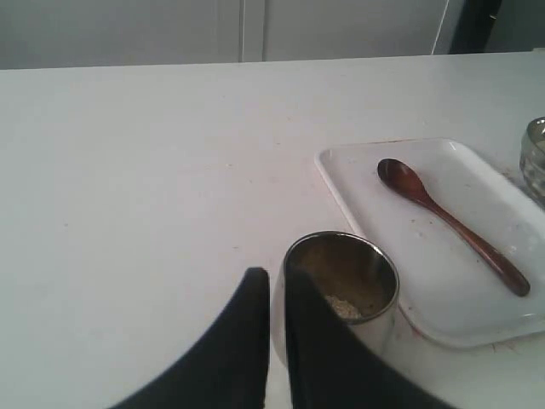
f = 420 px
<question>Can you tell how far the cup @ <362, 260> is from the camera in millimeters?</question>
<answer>From the viewpoint of this photo, the cup @ <362, 260> is 335mm away.</answer>
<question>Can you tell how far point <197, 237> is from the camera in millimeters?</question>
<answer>From the viewpoint of this photo, point <197, 237> is 432mm away.</answer>
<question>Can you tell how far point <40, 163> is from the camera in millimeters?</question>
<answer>From the viewpoint of this photo, point <40, 163> is 508mm away.</answer>
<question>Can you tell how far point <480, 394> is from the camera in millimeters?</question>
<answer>From the viewpoint of this photo, point <480, 394> is 336mm away.</answer>
